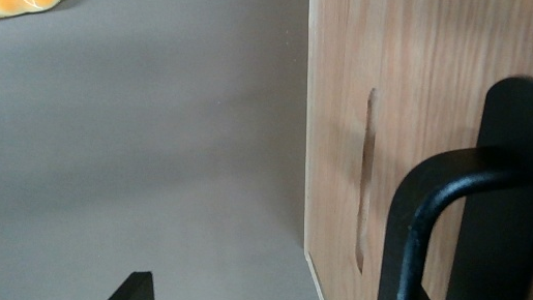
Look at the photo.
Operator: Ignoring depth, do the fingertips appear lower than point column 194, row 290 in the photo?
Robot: No.
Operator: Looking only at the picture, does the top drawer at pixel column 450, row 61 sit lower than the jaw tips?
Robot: No.
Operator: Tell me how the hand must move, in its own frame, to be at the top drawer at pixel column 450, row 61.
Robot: Right by 6.8 cm, up by 7.9 cm and back by 0.3 cm.
